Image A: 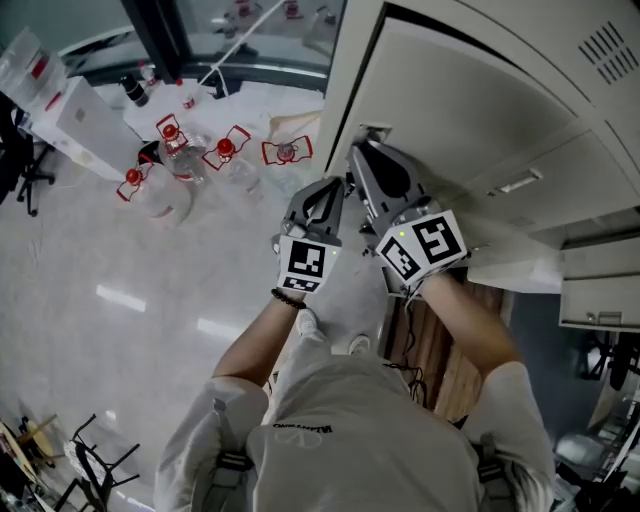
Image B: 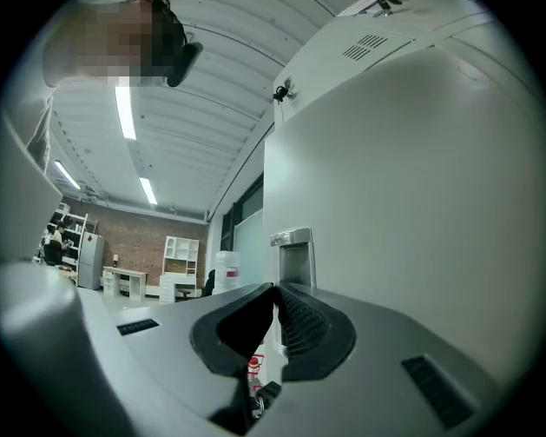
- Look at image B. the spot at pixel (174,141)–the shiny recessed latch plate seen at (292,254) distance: 244.2 cm
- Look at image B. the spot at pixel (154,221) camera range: 329.8 cm
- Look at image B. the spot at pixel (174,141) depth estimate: 158.4 cm
